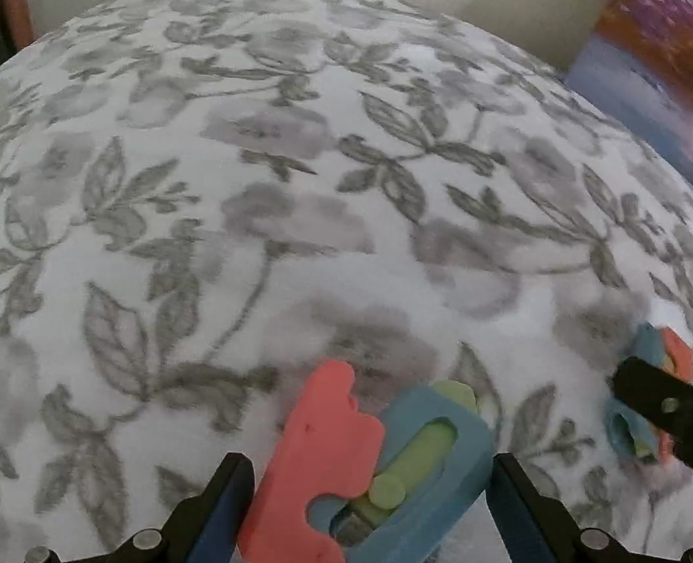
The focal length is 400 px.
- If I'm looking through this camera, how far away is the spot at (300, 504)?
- Approximately 9 cm.
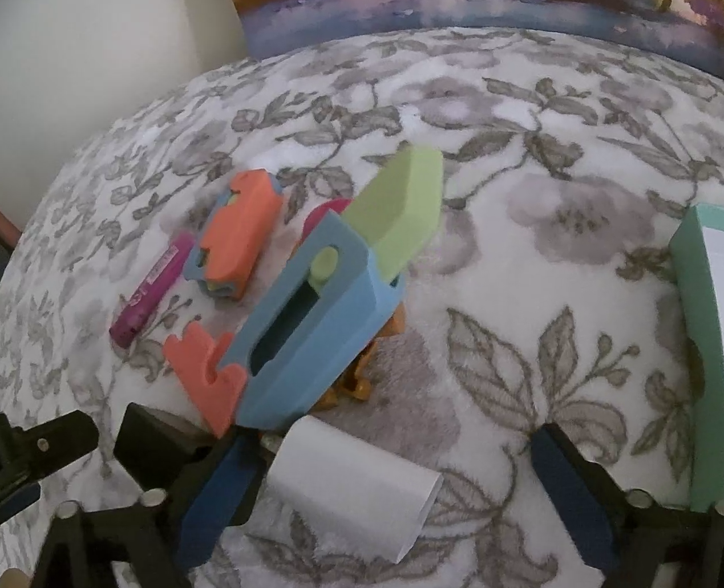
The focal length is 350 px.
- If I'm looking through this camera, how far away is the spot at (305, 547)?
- Approximately 11 cm.
